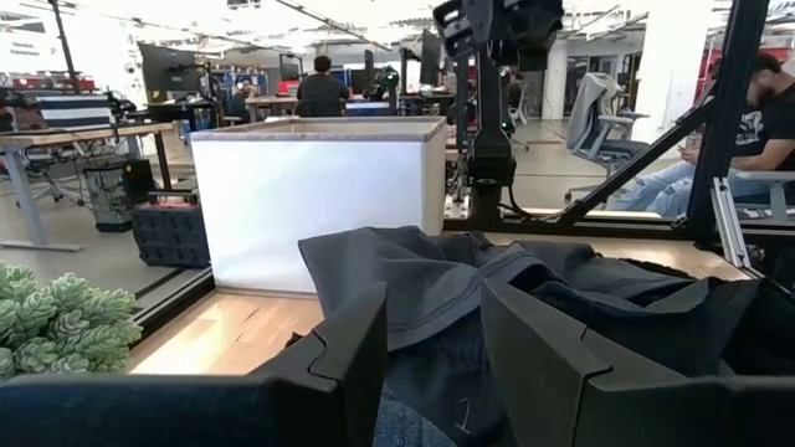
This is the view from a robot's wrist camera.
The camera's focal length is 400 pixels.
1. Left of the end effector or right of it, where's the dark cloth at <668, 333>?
right
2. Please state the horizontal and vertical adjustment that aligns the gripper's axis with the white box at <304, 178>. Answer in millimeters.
left by 125 millimeters; down by 53 millimeters
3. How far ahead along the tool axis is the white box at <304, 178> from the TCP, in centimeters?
37.3 centimeters
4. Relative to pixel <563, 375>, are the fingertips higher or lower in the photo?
higher
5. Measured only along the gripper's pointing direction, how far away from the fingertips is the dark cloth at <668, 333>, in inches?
5.0 inches
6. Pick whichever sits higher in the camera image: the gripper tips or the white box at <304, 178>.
the white box at <304, 178>
